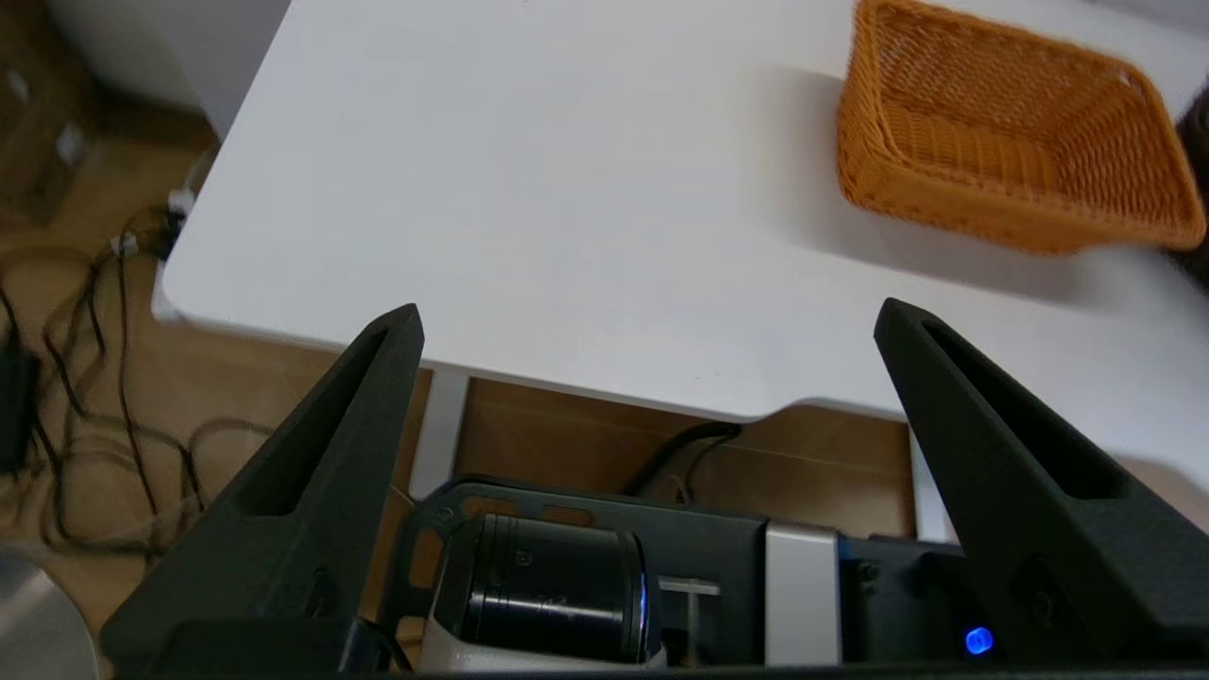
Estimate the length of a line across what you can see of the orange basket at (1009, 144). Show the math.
Physical span ≈ 17.9 cm
Edge pixels: (999, 242), (1051, 40)
Span in pixels = √((1051 - 999)² + (242 - 40)²) = 209 px
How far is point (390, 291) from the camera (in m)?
0.405
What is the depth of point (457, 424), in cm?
116.4
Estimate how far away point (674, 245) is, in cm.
46.9
